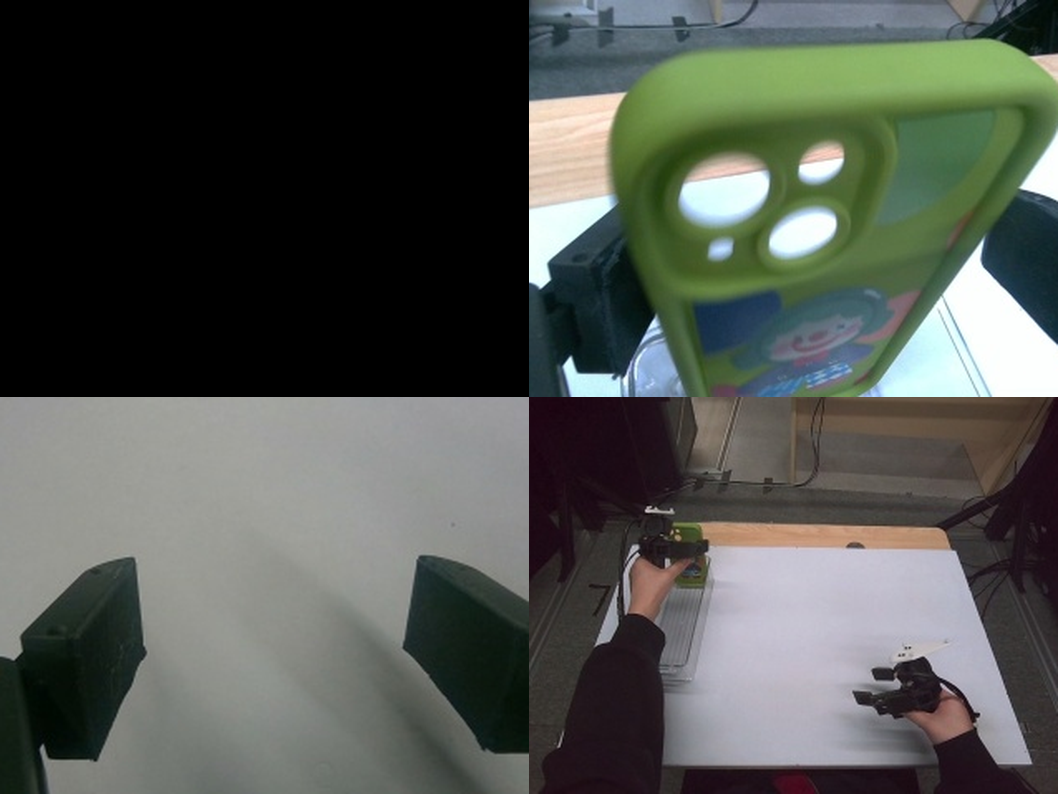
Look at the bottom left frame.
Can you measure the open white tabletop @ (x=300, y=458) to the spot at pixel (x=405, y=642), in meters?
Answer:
0.087 meters
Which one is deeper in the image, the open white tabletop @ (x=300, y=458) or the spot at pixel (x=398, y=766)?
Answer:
the open white tabletop @ (x=300, y=458)
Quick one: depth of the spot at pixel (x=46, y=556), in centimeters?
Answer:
18.3 centimeters
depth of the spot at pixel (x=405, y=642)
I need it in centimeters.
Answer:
12.3 centimeters
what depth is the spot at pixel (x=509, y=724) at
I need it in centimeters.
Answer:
7.6 centimeters
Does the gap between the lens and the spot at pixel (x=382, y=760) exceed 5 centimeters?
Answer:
yes
